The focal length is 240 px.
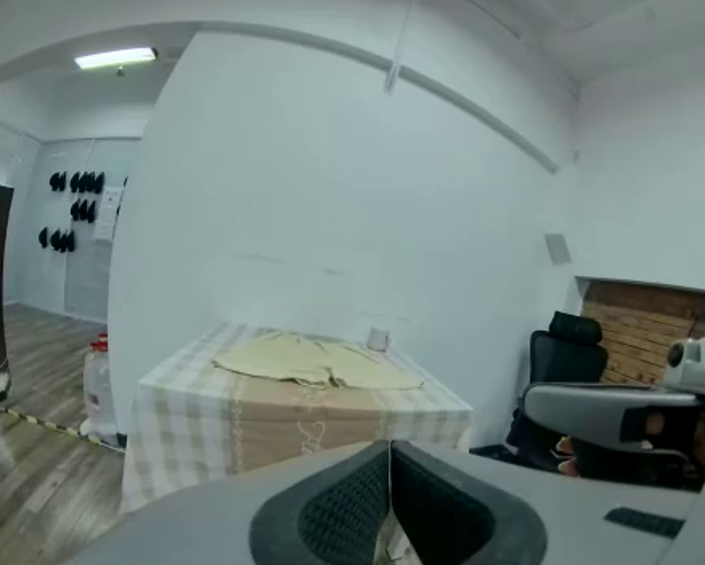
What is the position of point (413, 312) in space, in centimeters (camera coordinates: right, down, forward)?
(29.5, 14.0, 113.9)

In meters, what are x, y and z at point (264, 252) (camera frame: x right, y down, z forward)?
(-0.363, -0.127, 0.998)

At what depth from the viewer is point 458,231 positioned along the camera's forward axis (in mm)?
1183

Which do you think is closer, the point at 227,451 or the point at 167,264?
the point at 227,451

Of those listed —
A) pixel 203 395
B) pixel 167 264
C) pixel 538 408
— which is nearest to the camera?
pixel 538 408

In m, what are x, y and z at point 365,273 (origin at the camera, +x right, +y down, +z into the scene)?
(0.057, -0.041, 1.087)

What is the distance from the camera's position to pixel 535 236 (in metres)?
1.312

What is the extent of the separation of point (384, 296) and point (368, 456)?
1.038 m

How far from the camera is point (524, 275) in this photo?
1297mm

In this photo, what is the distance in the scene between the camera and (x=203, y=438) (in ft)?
1.320

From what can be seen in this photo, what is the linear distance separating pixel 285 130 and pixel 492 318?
1421 millimetres

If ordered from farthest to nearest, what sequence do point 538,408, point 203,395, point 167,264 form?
point 167,264 > point 203,395 > point 538,408

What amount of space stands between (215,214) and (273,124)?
45.5 centimetres

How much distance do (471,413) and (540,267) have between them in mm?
1299

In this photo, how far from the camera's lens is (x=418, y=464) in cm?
7.1

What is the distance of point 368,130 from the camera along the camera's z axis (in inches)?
42.22

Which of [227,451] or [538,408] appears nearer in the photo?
[538,408]

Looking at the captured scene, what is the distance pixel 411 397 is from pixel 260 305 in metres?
0.717

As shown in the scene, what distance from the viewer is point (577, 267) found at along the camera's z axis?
3.916 feet

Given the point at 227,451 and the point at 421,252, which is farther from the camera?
the point at 421,252

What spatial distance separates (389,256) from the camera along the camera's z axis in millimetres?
1109

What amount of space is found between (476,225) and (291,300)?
3.316 feet

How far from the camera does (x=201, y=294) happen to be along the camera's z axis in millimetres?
946
